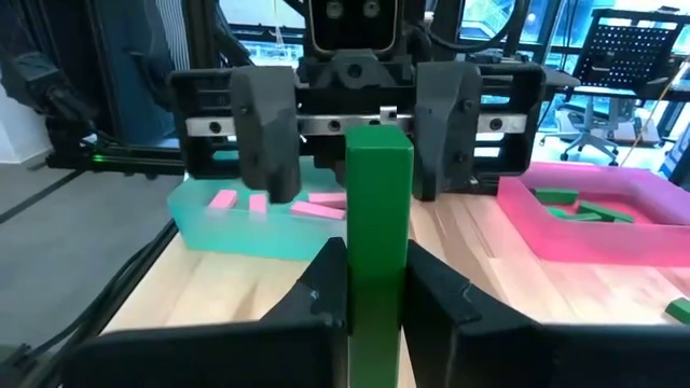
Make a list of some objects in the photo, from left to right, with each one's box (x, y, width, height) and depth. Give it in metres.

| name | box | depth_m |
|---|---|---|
| teal plastic bin | [167, 160, 179, 101] | 0.405 |
| pink rectangular block | [308, 193, 39, 16] | 0.522 |
| pink plastic bin | [497, 163, 193, 104] | 0.432 |

